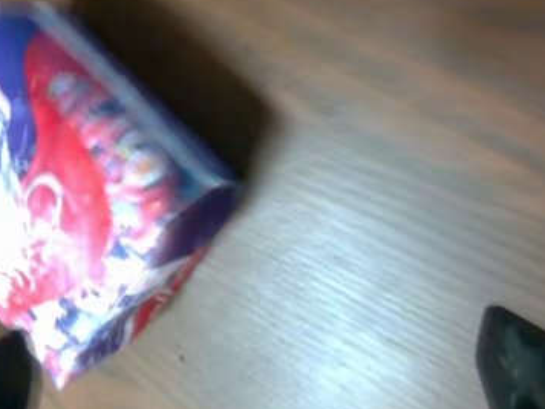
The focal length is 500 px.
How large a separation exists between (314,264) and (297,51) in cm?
8.3

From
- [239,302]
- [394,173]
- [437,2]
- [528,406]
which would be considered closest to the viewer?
[528,406]

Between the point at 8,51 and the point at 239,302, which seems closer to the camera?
the point at 8,51

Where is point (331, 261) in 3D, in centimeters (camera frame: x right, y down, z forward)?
(2.3, 2.2, 19.8)

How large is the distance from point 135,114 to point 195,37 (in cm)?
4.4

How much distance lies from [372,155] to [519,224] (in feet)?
0.17

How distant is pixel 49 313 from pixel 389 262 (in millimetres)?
134

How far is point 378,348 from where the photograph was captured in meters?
0.20

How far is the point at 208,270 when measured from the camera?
22.8cm

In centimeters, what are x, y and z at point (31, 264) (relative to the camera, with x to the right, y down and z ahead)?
(-9.4, 2.3, 19.0)

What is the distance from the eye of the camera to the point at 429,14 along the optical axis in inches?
6.09

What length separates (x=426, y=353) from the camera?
191 mm

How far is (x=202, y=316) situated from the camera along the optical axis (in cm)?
23.7

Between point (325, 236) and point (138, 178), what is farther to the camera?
point (325, 236)

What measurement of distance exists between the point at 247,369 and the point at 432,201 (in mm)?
119

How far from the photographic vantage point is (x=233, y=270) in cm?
22.1

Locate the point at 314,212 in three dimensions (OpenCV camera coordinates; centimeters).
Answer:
(1.6, 0.3, 19.4)

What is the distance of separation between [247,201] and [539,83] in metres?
0.11

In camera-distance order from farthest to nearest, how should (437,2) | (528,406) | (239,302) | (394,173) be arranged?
(239,302), (394,173), (437,2), (528,406)

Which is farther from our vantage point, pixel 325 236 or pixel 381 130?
pixel 325 236

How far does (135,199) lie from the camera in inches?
6.47

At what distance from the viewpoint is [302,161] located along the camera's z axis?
190 millimetres

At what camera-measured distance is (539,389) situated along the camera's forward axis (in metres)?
0.08
